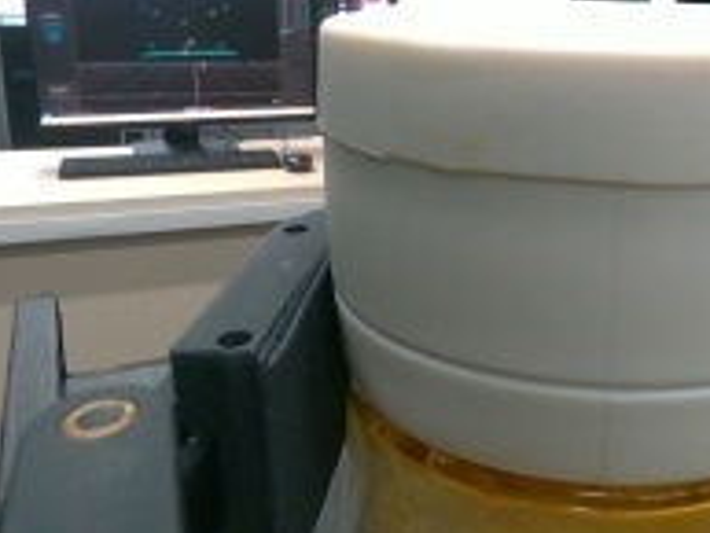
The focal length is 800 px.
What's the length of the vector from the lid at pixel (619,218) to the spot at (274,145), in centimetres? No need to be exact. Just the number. 178
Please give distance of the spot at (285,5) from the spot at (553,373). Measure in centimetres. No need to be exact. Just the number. 178
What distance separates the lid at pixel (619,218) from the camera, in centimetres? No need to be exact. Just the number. 5
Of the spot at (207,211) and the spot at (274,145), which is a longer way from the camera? spot at (274,145)
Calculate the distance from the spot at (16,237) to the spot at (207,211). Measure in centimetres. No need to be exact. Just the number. 29
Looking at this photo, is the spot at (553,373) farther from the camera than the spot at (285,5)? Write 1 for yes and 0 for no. 0
